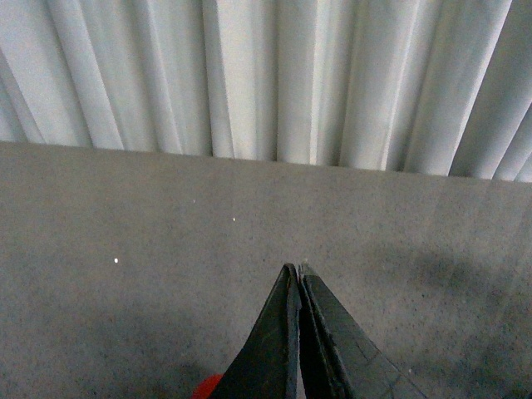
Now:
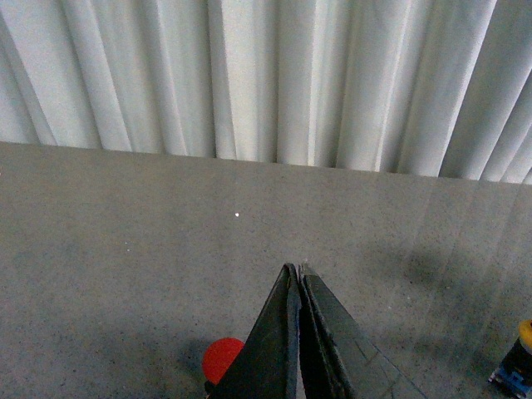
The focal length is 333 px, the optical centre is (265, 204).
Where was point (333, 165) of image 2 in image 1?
[336, 163]
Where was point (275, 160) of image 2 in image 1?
[275, 159]
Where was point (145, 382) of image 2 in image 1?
out of view
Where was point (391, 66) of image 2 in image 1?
[400, 59]
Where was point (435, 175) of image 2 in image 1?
[446, 175]
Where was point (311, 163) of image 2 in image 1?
[313, 161]
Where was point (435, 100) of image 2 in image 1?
[447, 94]
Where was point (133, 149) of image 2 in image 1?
[125, 147]
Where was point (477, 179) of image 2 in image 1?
[490, 178]
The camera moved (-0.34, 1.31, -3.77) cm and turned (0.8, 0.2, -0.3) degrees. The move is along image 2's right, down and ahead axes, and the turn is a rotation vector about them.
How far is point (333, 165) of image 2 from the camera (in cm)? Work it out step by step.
Match in image 1: (336, 163)
Lens distortion: small
With the camera's turn undone = (336, 163) rotated by (-0.8, -0.2, 0.3) degrees = (335, 168)
Parallax in y = 168 − 165 = 3 px, too small to triangulate
Depth ≈ 75.6 cm
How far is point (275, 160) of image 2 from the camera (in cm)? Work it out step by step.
Match in image 1: (275, 159)
Lens distortion: small
With the camera's turn undone = (275, 159) rotated by (-0.8, -0.2, 0.3) degrees = (274, 164)
Parallax in y = 164 − 160 = 4 px, too small to triangulate
Depth ≈ 75.7 cm
